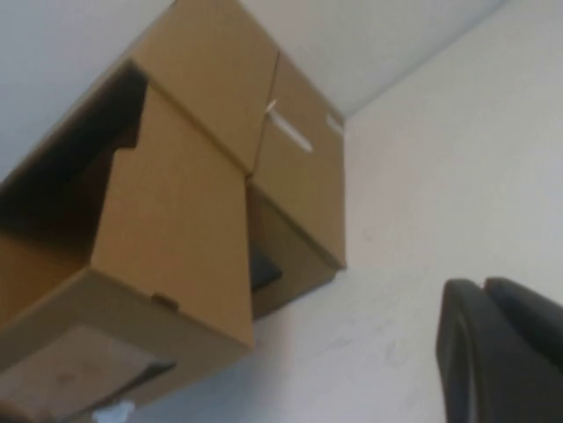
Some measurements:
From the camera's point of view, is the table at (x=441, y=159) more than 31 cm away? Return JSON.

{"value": true}

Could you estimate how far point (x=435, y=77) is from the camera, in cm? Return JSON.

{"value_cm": 67.5}

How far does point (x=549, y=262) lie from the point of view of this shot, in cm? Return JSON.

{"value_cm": 36.9}

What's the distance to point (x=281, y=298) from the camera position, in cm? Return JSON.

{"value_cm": 56.5}

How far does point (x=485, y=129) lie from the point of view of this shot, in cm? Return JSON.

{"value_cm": 52.4}

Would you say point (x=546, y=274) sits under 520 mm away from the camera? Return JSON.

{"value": true}

